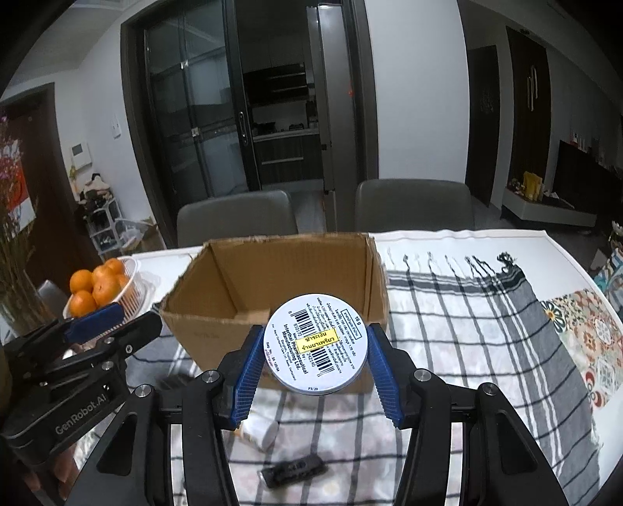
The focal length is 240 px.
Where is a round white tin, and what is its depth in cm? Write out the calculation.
Position in the image: (315, 345)
Edge pixels: (263, 344), (367, 344)
Size in the image = 367 - 263 = 104 px
Physical size ≈ 4.6 cm
Distance from the camera = focal length · physical size / size in the image = 240 · 4.6 / 104 = 10.6 cm
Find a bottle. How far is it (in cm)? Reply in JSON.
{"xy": [261, 430], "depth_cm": 21.4}
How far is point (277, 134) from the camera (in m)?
2.795
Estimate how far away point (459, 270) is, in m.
0.444
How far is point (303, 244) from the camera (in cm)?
30.8
